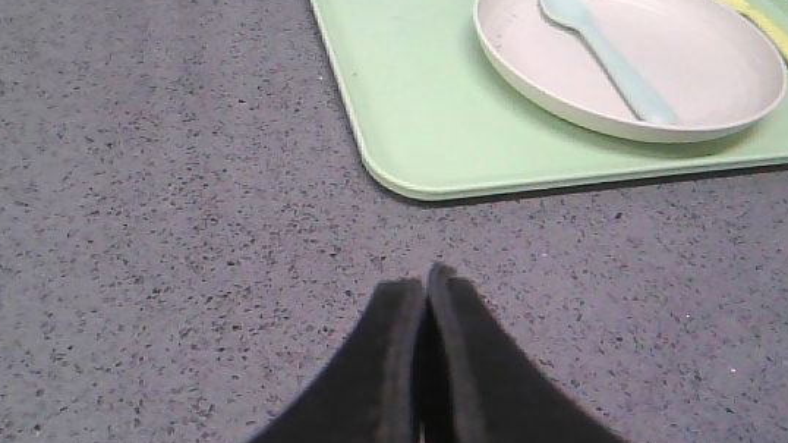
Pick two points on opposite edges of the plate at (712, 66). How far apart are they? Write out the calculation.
Actual size ≈ 19.1 cm
Edges: (475, 15), (783, 92)
Apparent size = √((783 - 475)² + (92 - 15)²) = 317 px
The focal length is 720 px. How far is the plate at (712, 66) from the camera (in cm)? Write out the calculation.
Depth = focal length · actual size / apparent size = 720 · 19.1 / 317 = 43.4 cm
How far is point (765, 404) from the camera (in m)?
0.30
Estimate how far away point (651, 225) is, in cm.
36.8
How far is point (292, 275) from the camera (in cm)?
31.4
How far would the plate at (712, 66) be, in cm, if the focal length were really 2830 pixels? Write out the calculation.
Depth = focal length · actual size / apparent size = 2830 · 19.1 / 317 = 170.5 cm
